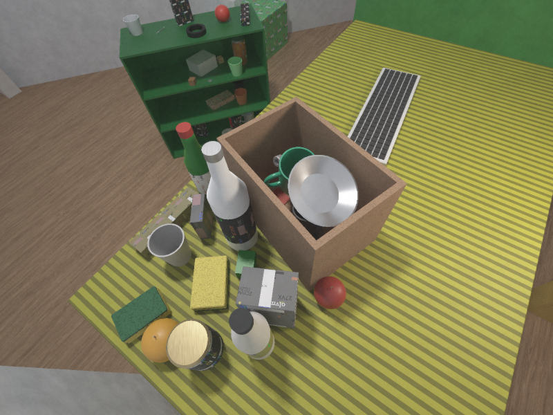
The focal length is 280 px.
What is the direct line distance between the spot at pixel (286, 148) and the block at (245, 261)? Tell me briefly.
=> Roughly 29.2 cm.
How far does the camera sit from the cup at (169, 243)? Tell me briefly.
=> It's 64.7 cm away.
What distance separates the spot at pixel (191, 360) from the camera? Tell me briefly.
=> It's about 44.1 cm away.
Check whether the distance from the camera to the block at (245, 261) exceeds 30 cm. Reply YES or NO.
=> YES.
